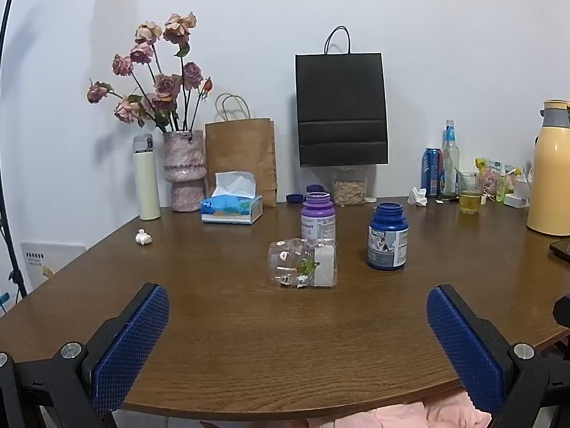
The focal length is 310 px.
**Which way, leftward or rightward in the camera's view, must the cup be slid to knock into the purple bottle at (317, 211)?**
leftward

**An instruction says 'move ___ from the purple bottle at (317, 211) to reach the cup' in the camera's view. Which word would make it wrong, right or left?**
left

